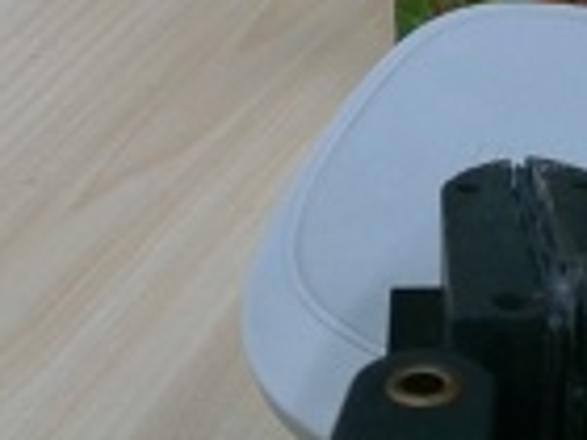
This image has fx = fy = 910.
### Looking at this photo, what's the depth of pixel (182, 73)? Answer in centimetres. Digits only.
34.7

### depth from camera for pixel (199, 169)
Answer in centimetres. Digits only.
31.1

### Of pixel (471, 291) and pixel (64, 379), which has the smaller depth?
pixel (471, 291)

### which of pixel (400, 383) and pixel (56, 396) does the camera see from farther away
pixel (56, 396)

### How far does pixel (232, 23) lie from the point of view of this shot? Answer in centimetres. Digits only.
36.1

